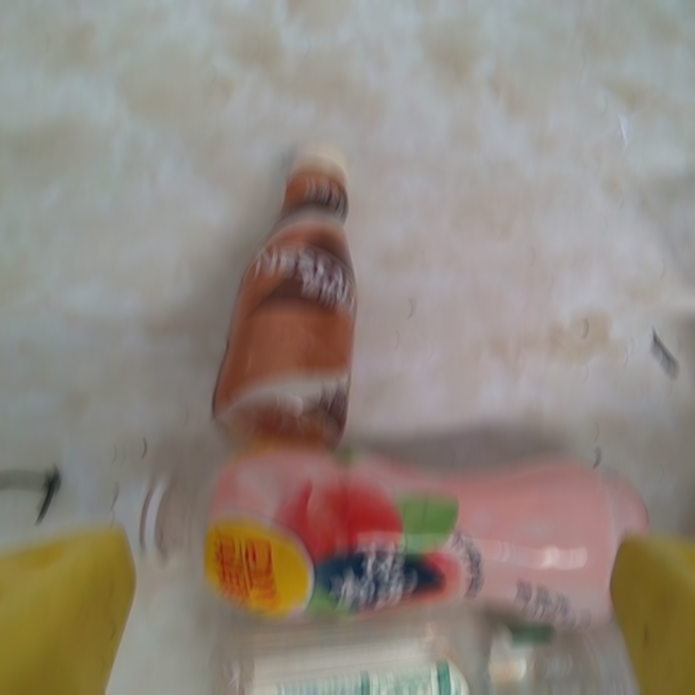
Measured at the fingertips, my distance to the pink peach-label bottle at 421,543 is 4.6 inches.
